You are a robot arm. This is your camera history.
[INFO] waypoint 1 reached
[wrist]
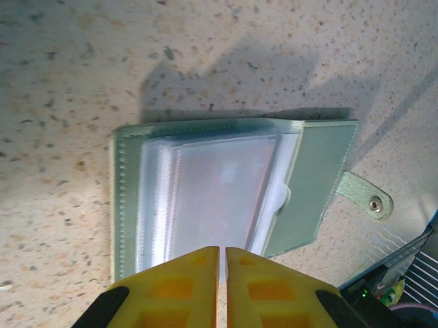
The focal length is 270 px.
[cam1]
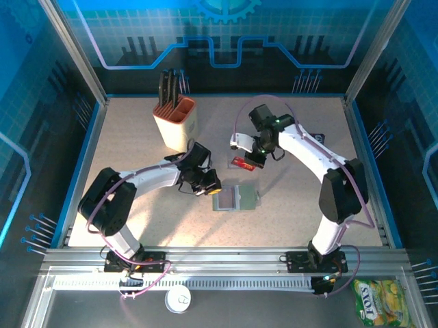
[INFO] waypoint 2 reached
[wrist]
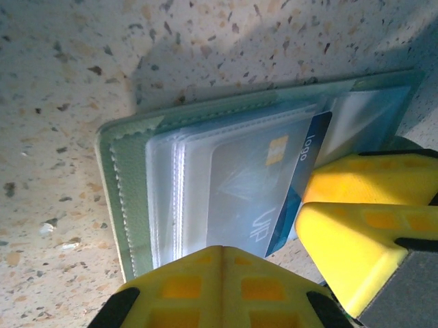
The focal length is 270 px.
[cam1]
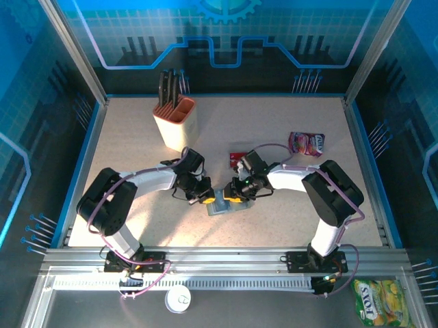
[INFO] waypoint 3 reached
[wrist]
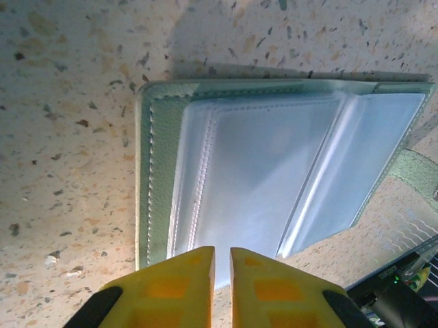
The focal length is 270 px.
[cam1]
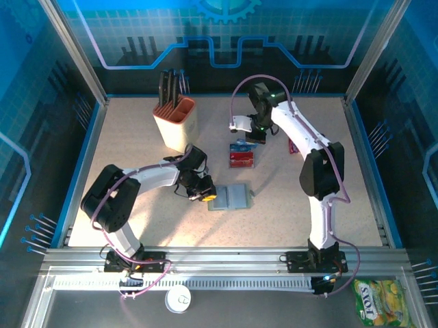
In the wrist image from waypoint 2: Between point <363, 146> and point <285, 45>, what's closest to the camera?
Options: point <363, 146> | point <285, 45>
point <285, 45>

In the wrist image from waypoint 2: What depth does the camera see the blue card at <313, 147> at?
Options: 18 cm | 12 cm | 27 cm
12 cm

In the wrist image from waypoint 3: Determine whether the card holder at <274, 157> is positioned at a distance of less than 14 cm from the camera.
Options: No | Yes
Yes

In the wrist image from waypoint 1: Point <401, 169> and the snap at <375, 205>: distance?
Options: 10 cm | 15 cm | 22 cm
15 cm

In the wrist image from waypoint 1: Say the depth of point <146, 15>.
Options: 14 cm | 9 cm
9 cm

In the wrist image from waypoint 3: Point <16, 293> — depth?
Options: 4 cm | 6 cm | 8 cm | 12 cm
8 cm

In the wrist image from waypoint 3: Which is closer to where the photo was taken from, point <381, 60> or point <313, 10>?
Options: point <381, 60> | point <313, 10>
point <313, 10>

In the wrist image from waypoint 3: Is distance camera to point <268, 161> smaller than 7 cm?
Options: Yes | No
No

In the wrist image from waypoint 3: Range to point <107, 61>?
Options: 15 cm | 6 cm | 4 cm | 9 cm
6 cm

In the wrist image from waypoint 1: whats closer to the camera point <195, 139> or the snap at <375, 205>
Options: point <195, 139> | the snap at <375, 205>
point <195, 139>

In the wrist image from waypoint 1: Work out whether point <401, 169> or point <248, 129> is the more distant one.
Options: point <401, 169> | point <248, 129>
point <401, 169>

